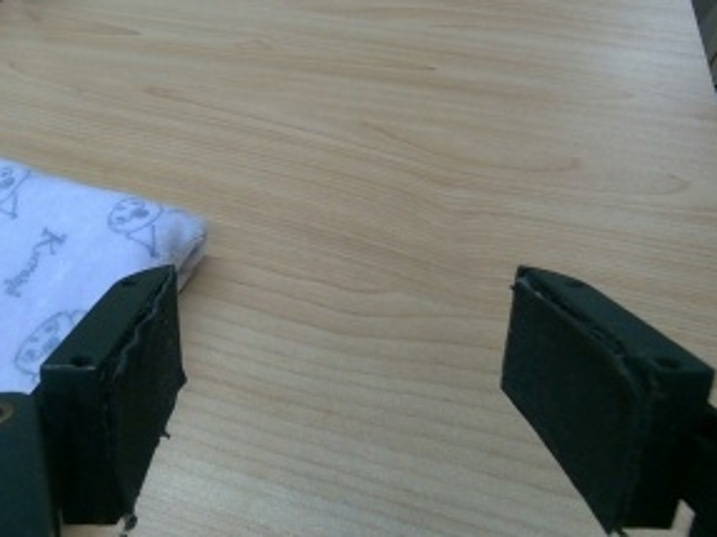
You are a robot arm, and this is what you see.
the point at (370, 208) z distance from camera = 222 mm
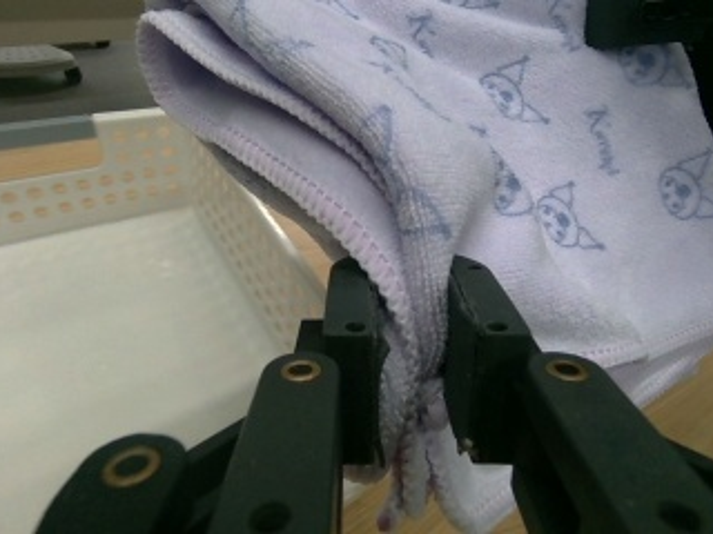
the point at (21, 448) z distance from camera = 238 mm
